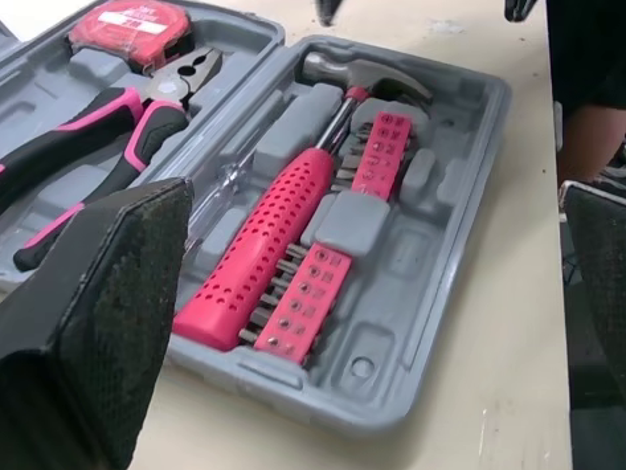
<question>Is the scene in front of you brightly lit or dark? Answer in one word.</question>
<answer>Bright</answer>
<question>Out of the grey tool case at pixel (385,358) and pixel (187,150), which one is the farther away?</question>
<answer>pixel (187,150)</answer>
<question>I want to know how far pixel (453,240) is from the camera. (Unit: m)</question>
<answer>0.196</answer>
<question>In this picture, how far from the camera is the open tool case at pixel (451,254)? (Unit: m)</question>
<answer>0.192</answer>
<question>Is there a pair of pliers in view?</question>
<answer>Yes, there is a pair of pliers in view.</answer>
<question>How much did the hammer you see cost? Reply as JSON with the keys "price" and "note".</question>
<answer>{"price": null, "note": "I can't tell what the hammer cost from the photo."}</answer>
